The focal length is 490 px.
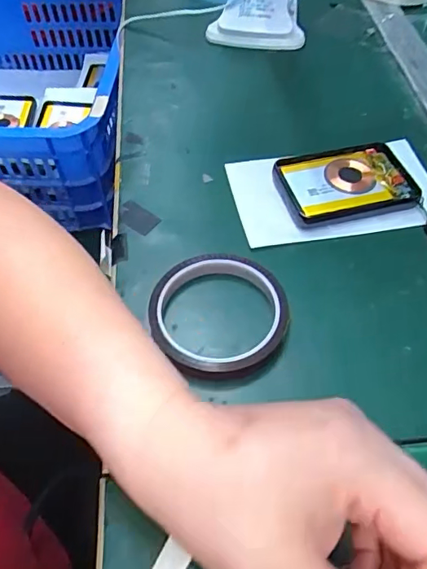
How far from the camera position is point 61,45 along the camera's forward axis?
0.840 metres

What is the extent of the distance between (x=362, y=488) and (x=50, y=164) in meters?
0.523

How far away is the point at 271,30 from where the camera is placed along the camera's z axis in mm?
533

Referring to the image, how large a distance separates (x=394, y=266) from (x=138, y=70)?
35.5 centimetres

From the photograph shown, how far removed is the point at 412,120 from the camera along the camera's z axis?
473mm

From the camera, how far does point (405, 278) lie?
36.1cm

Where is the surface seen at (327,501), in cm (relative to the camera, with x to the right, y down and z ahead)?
(3.7, 7.1, 16.5)

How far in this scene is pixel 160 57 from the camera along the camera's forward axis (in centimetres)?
53.8

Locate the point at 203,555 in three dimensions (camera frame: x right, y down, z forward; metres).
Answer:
(-0.004, 0.097, 0.181)

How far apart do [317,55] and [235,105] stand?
133 mm

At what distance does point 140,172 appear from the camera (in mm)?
427

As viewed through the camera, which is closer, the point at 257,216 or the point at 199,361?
the point at 199,361

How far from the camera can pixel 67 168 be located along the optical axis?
0.577 m

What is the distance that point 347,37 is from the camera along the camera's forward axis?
1.809 ft

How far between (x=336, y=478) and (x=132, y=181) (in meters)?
0.319

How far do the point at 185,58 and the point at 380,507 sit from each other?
507 mm

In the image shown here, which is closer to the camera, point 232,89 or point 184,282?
point 184,282

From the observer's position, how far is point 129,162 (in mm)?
437

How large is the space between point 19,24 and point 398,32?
0.639 m

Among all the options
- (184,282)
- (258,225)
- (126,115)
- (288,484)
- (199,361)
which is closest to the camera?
(288,484)

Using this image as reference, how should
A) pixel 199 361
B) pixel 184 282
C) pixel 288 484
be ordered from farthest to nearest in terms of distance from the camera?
pixel 184 282 > pixel 199 361 > pixel 288 484

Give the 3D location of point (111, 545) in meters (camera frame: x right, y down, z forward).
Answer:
(-0.053, 0.136, 0.264)

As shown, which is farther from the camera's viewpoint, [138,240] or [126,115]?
[126,115]
